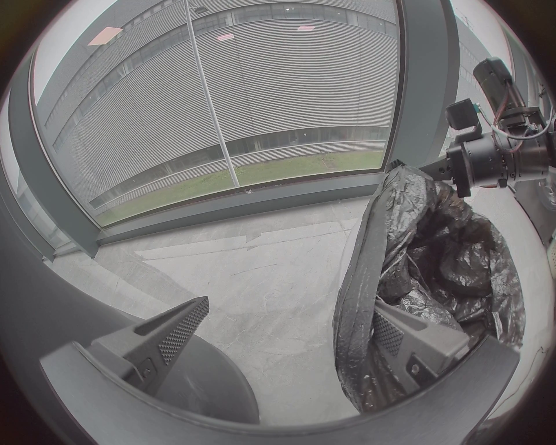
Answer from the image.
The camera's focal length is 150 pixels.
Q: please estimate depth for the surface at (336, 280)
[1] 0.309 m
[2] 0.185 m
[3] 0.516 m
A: 1
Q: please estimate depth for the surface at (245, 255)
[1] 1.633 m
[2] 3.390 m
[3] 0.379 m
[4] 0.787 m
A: 3
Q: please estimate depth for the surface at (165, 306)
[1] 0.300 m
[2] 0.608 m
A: 1
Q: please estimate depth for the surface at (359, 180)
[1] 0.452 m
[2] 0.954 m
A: 1
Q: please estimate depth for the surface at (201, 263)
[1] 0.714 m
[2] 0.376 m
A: 2
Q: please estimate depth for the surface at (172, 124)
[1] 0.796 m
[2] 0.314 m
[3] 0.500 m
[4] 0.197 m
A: 2
